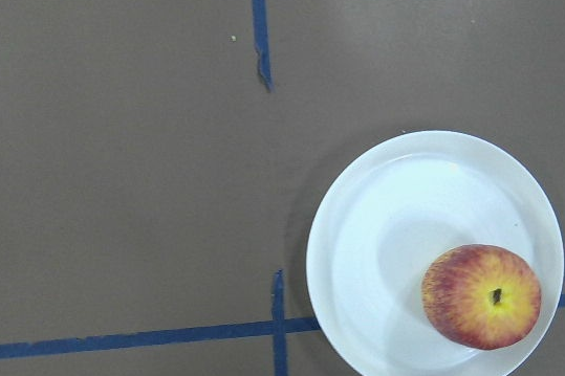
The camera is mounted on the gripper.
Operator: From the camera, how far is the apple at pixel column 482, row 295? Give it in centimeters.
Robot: The camera is 29.5 centimeters from the apple at pixel column 482, row 295.
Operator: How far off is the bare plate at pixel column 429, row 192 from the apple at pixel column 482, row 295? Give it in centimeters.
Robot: Roughly 9.2 centimeters in a straight line.
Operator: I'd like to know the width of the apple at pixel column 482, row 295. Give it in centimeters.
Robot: Roughly 7.2 centimeters.
